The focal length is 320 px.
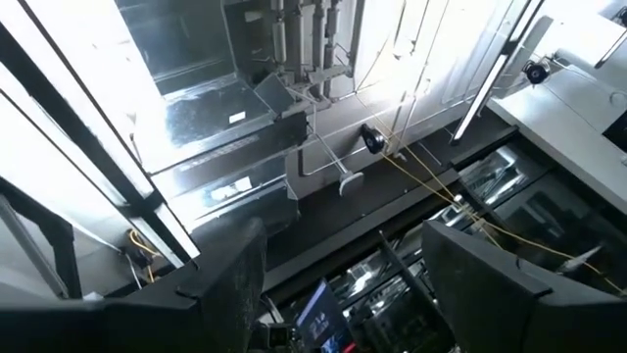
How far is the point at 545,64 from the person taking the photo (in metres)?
5.15

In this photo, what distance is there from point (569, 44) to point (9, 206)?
6.35m

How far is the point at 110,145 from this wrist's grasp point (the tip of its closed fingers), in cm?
128.4

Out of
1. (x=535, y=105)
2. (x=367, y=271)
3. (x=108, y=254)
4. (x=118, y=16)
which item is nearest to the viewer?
(x=118, y=16)

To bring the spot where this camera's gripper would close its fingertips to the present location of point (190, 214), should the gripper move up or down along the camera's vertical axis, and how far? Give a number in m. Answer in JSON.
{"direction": "down", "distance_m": 0.281}

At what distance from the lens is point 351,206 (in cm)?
427.2

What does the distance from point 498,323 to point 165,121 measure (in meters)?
2.09

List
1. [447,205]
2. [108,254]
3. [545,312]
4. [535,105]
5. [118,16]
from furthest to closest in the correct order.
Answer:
[535,105] → [447,205] → [108,254] → [118,16] → [545,312]

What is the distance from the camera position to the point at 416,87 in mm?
3752

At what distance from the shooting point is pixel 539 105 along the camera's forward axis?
16.859 feet

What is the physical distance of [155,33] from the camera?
1.52m

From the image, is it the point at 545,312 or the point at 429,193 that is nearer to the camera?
the point at 545,312

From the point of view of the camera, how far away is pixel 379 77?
3.25 m

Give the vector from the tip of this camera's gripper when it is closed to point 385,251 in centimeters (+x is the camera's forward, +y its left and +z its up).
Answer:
(391.9, -82.5, -93.2)

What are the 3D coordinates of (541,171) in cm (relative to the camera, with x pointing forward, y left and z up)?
(500.3, -352.5, 8.7)

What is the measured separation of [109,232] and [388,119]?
312.1cm

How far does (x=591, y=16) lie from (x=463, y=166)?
2540 millimetres

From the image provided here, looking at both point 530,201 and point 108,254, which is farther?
point 530,201

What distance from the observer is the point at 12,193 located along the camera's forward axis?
2.548 feet

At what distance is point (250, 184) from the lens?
270.1cm

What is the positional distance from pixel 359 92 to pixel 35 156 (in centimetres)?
259.0

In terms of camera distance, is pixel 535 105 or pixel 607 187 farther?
pixel 535 105

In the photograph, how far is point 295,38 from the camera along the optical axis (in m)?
2.16

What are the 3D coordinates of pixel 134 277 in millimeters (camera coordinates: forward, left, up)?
(2973, 1751, -958)

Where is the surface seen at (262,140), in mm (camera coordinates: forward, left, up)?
(2365, 429, 267)

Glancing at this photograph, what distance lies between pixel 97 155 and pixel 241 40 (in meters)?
1.07

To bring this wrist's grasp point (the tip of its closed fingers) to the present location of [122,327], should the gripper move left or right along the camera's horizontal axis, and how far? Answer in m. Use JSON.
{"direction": "left", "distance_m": 0.035}
